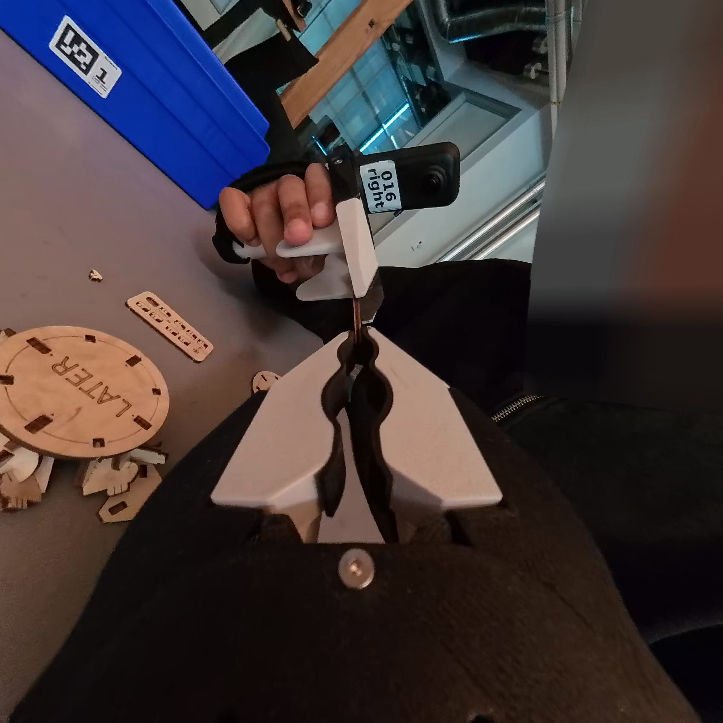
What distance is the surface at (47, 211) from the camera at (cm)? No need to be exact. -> 17 centimetres.
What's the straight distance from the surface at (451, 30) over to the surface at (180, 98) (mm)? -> 4158 millimetres.
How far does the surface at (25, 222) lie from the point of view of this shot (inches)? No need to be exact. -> 6 inches.
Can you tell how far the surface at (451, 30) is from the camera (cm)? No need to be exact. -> 297 centimetres.
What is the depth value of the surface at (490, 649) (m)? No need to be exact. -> 0.04 metres.
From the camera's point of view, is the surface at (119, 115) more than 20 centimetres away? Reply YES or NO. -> YES.
